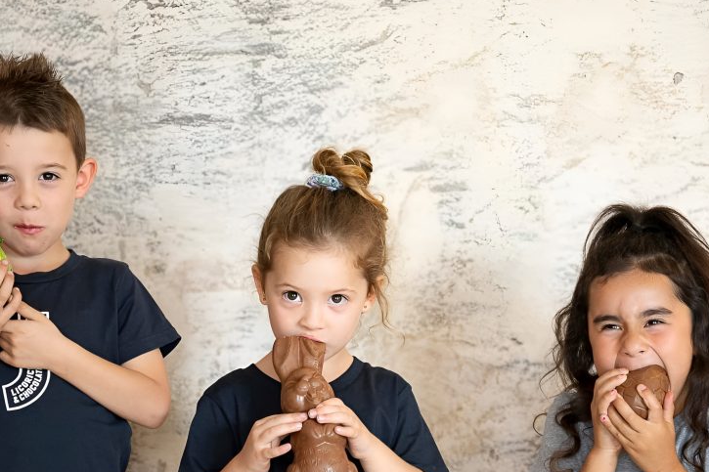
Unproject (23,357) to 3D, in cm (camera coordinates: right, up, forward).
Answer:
(-77, -28, 248)

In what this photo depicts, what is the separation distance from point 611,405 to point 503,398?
100 centimetres

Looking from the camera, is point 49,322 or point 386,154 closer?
point 49,322

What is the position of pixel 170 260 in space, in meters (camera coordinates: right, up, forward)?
(-0.59, -0.08, 3.40)

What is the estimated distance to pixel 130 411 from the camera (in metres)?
2.60

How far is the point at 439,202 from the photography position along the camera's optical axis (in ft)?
11.1

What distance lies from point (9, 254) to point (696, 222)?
2.06 m

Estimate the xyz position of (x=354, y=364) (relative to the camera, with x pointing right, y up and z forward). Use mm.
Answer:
(0, -309, 2565)

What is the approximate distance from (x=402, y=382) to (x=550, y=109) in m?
1.20

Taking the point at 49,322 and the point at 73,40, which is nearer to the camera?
the point at 49,322

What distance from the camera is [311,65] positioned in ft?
11.1

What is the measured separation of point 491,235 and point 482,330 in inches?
12.0

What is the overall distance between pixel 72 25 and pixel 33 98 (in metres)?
0.85

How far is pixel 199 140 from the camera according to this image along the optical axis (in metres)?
3.40

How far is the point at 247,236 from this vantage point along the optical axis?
134 inches

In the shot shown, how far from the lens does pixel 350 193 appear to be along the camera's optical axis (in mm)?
2500

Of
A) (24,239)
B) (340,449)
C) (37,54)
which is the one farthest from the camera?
(37,54)

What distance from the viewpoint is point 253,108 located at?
340 centimetres

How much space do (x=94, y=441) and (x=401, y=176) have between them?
4.34ft

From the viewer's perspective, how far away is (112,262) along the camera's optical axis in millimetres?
2762

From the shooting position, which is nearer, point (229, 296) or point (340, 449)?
point (340, 449)

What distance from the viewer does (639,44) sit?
11.0 ft

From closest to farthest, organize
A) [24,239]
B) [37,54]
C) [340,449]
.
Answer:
[340,449], [24,239], [37,54]
